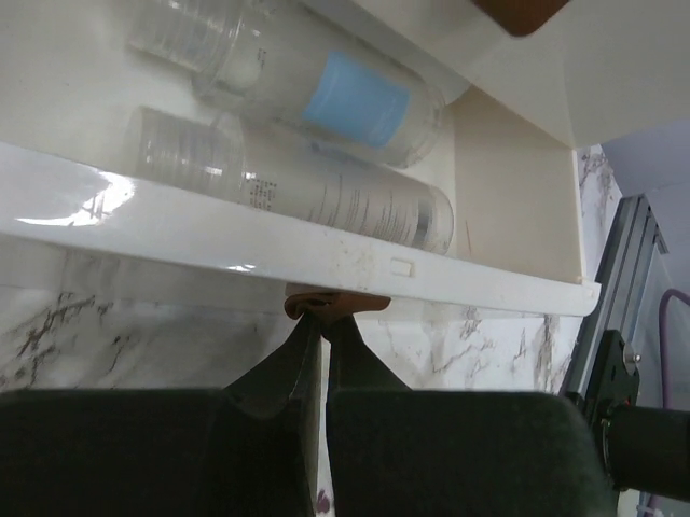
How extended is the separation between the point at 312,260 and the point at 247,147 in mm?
54

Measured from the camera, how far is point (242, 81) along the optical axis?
5.50 inches

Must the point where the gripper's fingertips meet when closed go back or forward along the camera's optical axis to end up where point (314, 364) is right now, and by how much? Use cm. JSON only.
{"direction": "back", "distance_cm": 4.7}

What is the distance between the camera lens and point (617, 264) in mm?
435

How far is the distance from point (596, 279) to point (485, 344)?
207 millimetres

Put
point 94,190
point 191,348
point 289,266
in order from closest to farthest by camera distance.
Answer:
point 94,190, point 289,266, point 191,348

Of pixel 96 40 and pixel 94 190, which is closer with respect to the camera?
pixel 94 190

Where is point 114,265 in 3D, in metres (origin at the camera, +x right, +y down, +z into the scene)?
(-0.071, 0.001, 0.128)

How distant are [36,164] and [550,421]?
0.253ft

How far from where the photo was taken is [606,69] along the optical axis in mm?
138

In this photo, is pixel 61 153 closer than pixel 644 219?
Yes

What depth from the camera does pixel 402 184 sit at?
0.529 ft

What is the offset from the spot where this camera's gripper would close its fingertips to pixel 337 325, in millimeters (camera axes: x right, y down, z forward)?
(4, -1, -25)

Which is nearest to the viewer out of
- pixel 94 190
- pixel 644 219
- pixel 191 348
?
pixel 94 190

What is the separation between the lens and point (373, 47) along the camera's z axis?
15.3 centimetres

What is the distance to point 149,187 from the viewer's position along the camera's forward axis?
0.074 m

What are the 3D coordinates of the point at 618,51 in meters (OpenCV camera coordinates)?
(0.084, -0.066, 0.130)

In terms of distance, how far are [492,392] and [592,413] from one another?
368mm

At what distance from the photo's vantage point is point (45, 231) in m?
0.066

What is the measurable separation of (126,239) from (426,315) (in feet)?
0.586

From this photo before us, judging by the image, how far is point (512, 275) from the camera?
0.476 feet

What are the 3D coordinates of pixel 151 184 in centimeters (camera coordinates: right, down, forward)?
(-3.5, -1.4, 7.5)

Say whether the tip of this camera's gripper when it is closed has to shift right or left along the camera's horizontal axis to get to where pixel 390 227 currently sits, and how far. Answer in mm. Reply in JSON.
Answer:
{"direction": "right", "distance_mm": 22}

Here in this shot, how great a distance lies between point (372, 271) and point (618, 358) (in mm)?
379

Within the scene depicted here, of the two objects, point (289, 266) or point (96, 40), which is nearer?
point (289, 266)

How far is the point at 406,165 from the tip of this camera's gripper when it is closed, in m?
0.076

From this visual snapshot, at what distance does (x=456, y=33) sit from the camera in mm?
121
